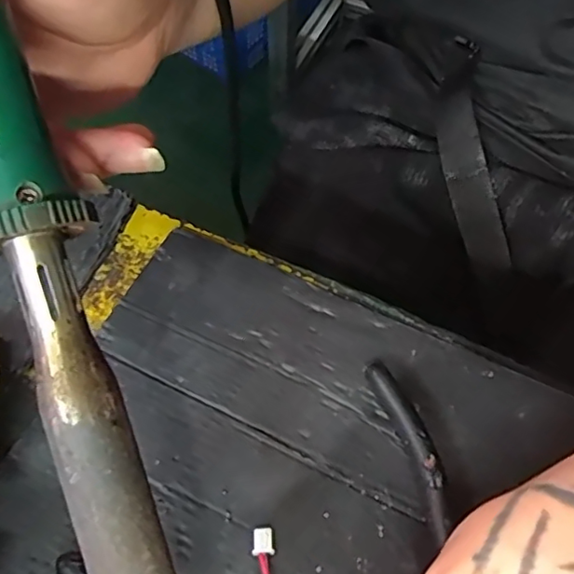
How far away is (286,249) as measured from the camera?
1.126ft

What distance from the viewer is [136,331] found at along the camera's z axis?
23.2 cm

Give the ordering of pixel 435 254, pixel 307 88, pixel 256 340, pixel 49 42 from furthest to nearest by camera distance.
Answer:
pixel 307 88
pixel 435 254
pixel 256 340
pixel 49 42

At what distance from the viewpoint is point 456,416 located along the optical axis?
220 millimetres

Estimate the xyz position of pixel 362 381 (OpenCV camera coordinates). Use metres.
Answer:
(0.029, 0.037, 0.226)

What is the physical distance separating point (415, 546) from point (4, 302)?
18.8 centimetres

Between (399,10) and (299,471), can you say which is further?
(399,10)

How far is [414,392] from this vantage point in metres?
0.224

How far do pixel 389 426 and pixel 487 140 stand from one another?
19.9cm

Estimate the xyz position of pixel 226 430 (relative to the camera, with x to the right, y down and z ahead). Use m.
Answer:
(-0.022, 0.054, 0.217)

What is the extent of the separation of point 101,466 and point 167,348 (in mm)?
92

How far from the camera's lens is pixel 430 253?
0.342 meters

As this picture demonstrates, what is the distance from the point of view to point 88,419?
0.140m

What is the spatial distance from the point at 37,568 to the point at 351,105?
0.313 metres

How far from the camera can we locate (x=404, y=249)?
0.344 meters

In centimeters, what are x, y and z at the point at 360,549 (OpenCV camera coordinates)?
(2.5, 9.0, 20.1)

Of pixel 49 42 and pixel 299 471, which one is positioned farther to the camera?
pixel 299 471

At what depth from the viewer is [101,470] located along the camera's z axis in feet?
0.461

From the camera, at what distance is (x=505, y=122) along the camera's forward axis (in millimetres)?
333

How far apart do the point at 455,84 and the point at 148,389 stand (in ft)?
0.849

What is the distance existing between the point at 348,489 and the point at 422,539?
0.029 metres

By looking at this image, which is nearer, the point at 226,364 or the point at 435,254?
the point at 226,364

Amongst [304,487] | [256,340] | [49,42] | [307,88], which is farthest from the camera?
[307,88]
